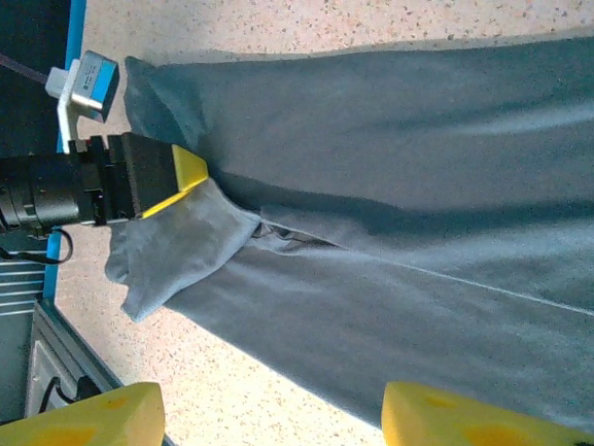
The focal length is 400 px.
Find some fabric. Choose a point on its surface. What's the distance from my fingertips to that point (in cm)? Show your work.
Where the fingertips would meet: at (272, 401), depth ≈ 9.3 cm
Fabric: at (416, 184), depth ≈ 23.5 cm
Forward = object depth - fingertip depth = 23.5 - 9.3 = 14.2 cm
Right of the fingertips ≈ 8.7 cm
Down from the fingertips ≈ -7.3 cm
Total distance = √(forward² + right² + down²) = √(14.2² + 8.7² + (-7.3)²) = 18.2 cm
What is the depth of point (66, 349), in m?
0.60
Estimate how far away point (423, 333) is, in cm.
23.6
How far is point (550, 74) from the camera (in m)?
0.19
